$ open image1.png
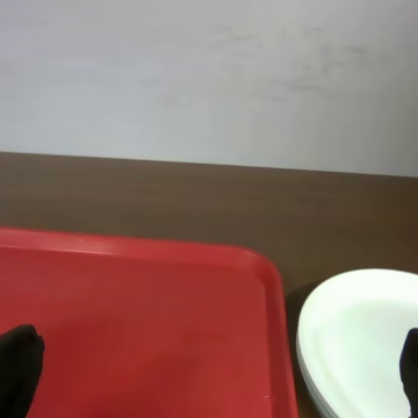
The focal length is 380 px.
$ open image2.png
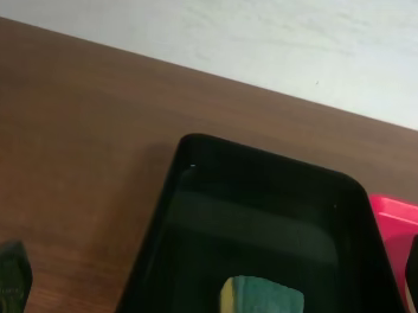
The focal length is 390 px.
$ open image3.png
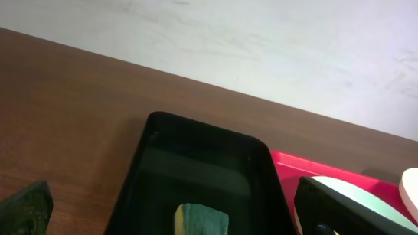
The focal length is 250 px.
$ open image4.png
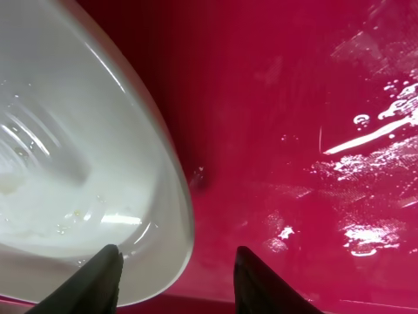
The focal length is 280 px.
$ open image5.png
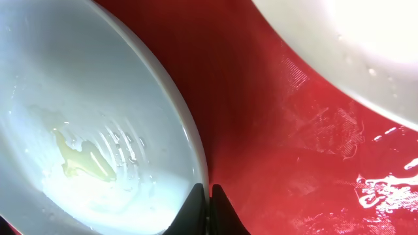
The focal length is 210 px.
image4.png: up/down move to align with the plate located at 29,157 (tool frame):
Up: 26 mm
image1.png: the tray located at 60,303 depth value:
333 mm
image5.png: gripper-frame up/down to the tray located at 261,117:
Up: 35 mm
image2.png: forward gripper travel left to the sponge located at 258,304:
99 mm
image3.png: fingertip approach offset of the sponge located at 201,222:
99 mm
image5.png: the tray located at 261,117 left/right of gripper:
Right
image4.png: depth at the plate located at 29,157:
106 mm
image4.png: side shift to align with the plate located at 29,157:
Left: 55 mm
